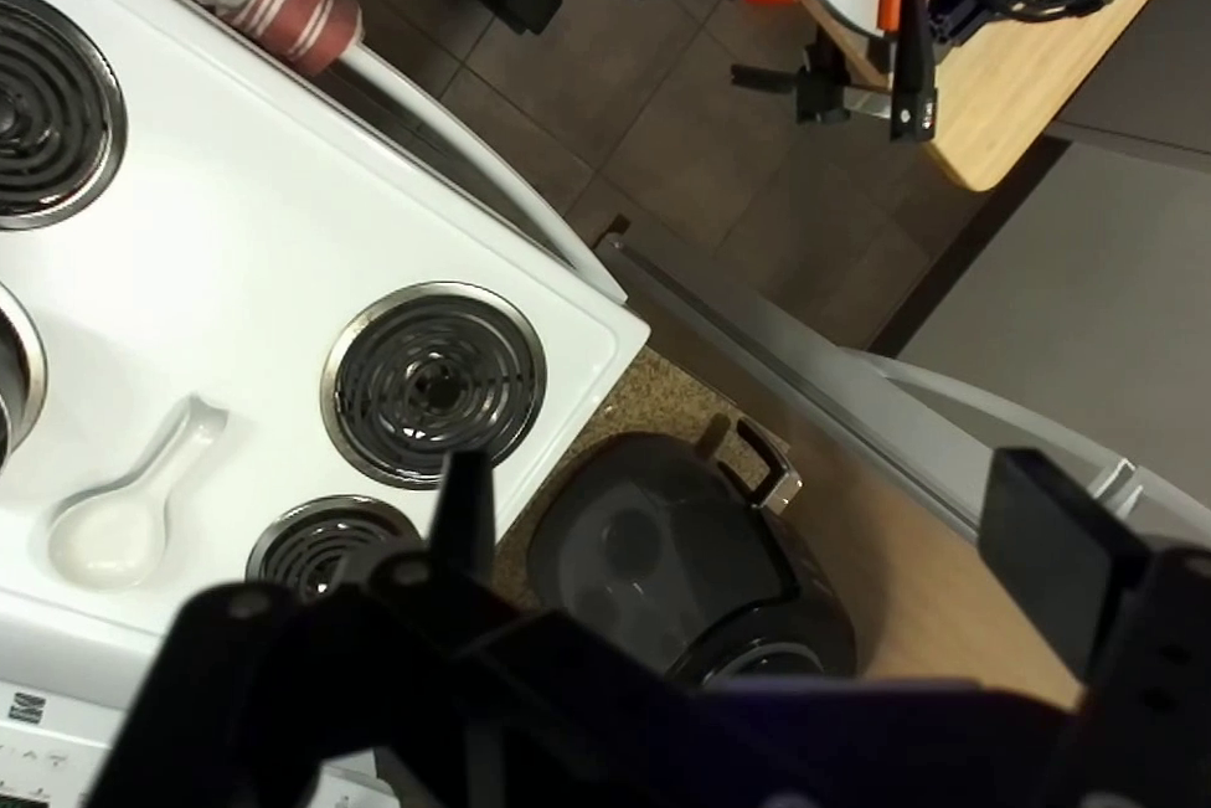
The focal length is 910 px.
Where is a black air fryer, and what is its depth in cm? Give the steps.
Location: (665, 557)
Endpoints: (528, 580), (805, 546)
Size in pixels = √((805 - 528)² + (580 - 546)²) = 279 px
Real size ≈ 32.8 cm
Depth = focal length · real size / size in pixels = 910 · 32.8 / 279 = 107.0 cm
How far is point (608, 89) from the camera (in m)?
1.946
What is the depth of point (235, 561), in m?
0.954
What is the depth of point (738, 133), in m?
2.091
